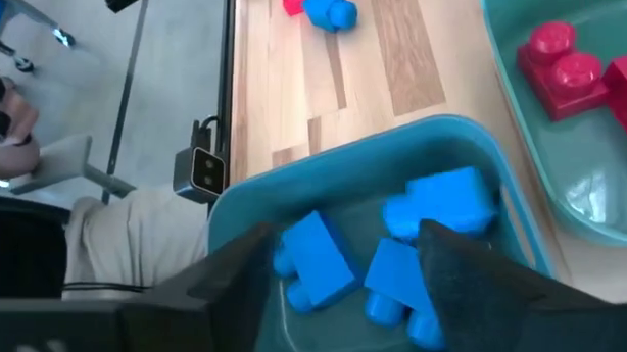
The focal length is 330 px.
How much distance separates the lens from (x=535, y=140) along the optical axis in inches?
9.49

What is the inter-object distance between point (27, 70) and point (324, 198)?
3.760m

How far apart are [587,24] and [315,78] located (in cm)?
23.7

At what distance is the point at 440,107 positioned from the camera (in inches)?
11.25

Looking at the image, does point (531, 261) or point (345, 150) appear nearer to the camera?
point (531, 261)

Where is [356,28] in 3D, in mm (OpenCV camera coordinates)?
(47, -161, 358)

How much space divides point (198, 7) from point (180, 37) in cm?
23.3

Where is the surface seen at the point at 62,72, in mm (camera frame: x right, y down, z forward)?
(-2024, -833, 2644)

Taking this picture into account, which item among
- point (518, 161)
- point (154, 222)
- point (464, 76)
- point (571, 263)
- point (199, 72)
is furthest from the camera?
point (199, 72)

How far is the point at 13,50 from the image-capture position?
2942mm

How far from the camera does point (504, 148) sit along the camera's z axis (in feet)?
0.826

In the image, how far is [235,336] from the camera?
70 millimetres

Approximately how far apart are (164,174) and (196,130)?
4.861ft

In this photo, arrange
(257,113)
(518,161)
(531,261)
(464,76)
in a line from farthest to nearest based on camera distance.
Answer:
1. (257,113)
2. (464,76)
3. (518,161)
4. (531,261)

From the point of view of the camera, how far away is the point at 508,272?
0.221 feet

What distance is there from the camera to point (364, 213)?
278 millimetres

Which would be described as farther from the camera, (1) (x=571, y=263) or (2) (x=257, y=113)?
(2) (x=257, y=113)

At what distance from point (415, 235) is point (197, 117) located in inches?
66.82

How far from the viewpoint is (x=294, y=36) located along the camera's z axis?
0.396 meters

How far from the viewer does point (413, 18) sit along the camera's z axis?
0.331m

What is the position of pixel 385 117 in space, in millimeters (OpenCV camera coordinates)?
(67, -54, 305)

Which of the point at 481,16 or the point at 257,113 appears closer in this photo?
the point at 481,16

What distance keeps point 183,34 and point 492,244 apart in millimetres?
2296
